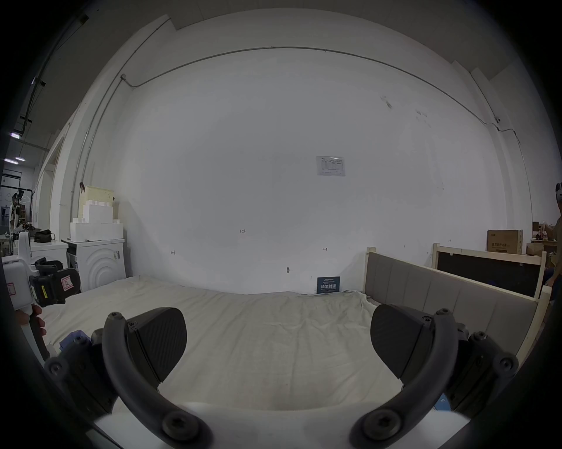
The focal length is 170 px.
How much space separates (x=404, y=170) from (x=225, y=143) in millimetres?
1590

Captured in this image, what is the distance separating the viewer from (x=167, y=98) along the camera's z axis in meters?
1.269

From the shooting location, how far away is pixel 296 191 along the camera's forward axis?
3.988ft

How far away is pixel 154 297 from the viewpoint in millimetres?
827

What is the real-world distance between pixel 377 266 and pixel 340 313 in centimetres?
39.2

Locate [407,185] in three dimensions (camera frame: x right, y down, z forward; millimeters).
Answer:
(1126, -357, 1188)

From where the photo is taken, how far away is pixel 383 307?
7.5cm

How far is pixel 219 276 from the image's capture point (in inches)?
47.70

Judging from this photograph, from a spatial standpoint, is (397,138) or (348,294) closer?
(348,294)

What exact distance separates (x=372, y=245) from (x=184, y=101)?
2310mm

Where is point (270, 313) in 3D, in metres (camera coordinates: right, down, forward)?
(-0.060, 0.495, 0.848)

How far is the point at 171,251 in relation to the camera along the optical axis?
1.230 m

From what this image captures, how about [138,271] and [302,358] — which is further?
[138,271]

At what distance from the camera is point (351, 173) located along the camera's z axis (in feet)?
3.958

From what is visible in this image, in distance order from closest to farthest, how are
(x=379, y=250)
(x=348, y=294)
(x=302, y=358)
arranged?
1. (x=302, y=358)
2. (x=348, y=294)
3. (x=379, y=250)

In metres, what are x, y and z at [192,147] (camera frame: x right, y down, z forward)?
(-0.789, -0.687, 1.242)

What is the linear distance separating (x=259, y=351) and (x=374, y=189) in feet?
4.377

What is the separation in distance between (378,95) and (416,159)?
2.585 feet

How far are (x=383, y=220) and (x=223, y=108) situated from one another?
172.4 centimetres

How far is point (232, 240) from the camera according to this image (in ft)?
3.995

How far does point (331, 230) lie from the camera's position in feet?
3.951

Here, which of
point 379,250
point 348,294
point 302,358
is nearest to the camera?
point 302,358

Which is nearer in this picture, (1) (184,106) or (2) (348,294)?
(2) (348,294)
